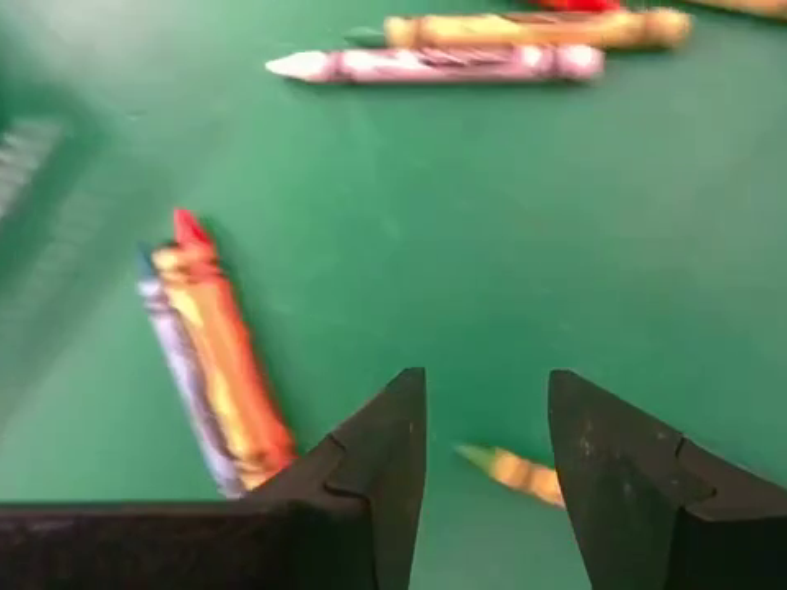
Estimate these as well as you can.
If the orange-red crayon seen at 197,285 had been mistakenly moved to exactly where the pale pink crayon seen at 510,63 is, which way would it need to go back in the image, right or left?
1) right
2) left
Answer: 2) left
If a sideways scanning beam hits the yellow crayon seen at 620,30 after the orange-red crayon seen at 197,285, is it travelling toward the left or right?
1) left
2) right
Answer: 2) right
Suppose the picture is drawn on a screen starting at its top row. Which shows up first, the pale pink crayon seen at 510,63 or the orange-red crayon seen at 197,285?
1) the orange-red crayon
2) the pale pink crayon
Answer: 2) the pale pink crayon
